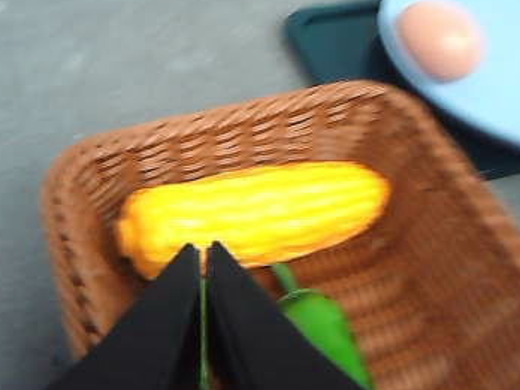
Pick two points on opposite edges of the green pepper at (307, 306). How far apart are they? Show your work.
Real size: about 5.7 cm
Endpoints: (273, 272), (364, 363)
Apparent size = sqrt((364 - 273)^2 + (363 - 272)^2) = 129 px
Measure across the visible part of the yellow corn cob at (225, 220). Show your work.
Real size: about 13.6 cm
Endpoints: (116, 236), (385, 198)
Apparent size = sqrt((385 - 116)^2 + (236 - 198)^2) = 272 px
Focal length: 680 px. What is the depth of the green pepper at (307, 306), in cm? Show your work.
Distance from the camera = focal length * real size / apparent size = 680 * 5.7 / 129 = 30.0 cm
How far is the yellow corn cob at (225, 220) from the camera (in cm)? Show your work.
Distance from the camera = focal length * real size / apparent size = 680 * 13.6 / 272 = 34.0 cm
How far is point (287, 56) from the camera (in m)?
0.478
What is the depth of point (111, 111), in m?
0.432
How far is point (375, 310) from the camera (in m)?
0.334
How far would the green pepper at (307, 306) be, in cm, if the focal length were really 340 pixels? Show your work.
Distance from the camera = focal length * real size / apparent size = 340 * 5.7 / 129 = 15.0 cm
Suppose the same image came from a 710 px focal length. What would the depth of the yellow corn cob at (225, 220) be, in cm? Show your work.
Distance from the camera = focal length * real size / apparent size = 710 * 13.6 / 272 = 35.5 cm
